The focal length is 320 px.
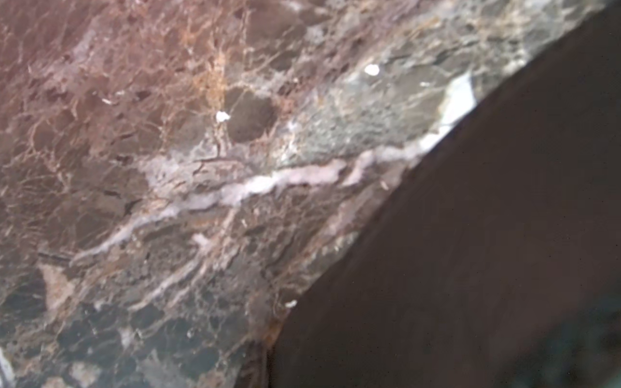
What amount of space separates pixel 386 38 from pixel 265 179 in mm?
51

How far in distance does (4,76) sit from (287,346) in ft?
0.41

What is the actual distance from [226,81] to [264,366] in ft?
0.24

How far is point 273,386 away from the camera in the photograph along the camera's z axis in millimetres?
87

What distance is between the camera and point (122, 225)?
99mm

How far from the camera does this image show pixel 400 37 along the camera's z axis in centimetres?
9.1

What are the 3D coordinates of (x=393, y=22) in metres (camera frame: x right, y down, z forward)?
(0.023, -0.045, 0.091)

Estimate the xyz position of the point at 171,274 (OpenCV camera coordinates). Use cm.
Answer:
(-4.4, 2.3, 9.9)

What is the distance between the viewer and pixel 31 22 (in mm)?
97

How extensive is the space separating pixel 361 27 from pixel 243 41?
3.4 centimetres

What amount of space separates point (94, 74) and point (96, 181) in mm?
33

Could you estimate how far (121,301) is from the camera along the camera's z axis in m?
0.10

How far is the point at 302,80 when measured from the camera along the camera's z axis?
9.4 centimetres

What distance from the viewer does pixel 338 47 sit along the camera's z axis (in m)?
0.09

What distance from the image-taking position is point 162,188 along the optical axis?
0.10m

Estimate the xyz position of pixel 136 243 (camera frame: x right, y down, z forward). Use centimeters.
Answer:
(-5.6, 1.5, 10.0)

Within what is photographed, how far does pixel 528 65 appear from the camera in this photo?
0.08 metres

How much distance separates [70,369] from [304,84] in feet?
0.38
